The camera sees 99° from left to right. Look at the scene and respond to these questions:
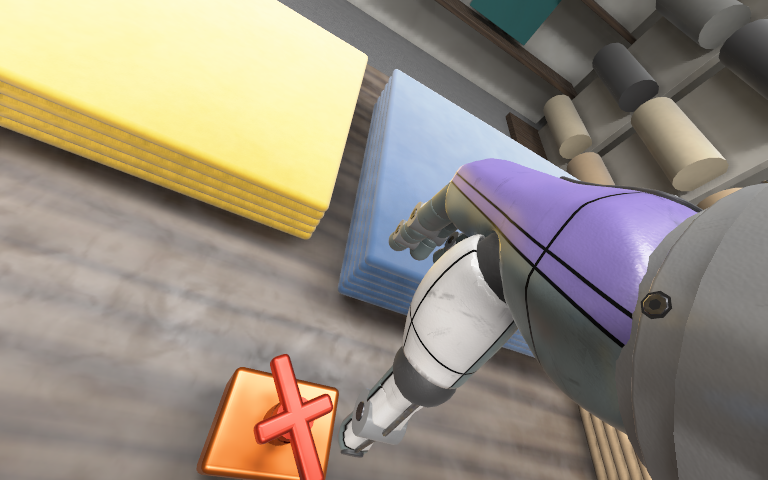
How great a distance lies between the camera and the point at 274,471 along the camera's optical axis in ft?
0.81

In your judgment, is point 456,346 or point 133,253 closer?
point 456,346

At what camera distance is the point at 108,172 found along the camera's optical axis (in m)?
0.36

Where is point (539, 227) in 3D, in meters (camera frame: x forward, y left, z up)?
(0.072, -0.034, 0.003)

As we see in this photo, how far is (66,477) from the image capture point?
9.31 inches

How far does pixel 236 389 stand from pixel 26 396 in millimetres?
152

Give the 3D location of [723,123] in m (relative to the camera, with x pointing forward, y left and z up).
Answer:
(1.867, -1.935, 0.664)

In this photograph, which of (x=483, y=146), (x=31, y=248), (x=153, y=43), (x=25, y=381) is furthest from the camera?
(x=483, y=146)

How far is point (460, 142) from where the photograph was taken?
601 mm

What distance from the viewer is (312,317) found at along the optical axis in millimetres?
390

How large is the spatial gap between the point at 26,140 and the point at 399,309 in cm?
45.0

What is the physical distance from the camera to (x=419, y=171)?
0.49 m

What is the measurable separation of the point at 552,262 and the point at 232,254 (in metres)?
0.38

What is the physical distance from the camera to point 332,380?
363 millimetres

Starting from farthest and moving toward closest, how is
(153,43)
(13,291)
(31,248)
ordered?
(153,43)
(31,248)
(13,291)

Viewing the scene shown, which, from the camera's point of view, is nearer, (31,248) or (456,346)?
(456,346)

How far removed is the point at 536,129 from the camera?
131.87 inches

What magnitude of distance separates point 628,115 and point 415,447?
117.34 inches

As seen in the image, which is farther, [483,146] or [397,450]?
[483,146]

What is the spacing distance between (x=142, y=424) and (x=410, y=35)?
137.00 inches

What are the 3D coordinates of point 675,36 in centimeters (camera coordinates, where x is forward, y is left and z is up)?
(233.7, -208.0, 145.2)

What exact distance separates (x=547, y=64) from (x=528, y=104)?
16.10 inches

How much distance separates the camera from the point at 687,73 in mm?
2161
